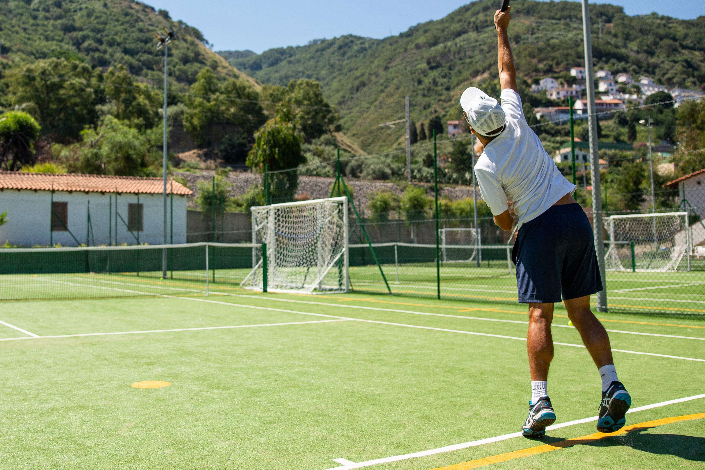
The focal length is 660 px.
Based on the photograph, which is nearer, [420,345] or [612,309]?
[420,345]

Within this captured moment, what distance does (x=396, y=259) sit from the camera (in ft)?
71.8

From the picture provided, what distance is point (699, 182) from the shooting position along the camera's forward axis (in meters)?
41.6

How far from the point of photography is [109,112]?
7230 centimetres

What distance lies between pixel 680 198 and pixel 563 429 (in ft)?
158

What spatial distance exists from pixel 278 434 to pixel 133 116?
241 ft

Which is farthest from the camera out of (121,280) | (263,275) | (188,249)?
(188,249)

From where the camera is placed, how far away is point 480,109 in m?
3.82

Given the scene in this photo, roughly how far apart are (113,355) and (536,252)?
493 centimetres

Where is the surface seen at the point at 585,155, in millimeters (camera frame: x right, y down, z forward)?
(20931, -7324, 61789)

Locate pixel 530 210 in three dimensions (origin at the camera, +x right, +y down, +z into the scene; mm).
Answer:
(1035, -149, 3989)

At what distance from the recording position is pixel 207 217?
35104mm

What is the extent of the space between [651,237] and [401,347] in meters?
26.5

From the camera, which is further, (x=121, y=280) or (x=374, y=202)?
(x=374, y=202)

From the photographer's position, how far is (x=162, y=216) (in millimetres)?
34808

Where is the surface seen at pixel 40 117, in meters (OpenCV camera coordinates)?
(-34.38, -12.92, 69.39)

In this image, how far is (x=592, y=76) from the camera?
11848mm

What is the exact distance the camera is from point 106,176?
122ft

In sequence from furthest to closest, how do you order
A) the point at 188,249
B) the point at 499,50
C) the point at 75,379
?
the point at 188,249
the point at 75,379
the point at 499,50

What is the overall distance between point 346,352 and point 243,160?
209ft

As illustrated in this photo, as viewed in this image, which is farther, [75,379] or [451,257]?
[451,257]

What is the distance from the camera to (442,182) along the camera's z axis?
5330 cm

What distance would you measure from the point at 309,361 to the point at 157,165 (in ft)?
157
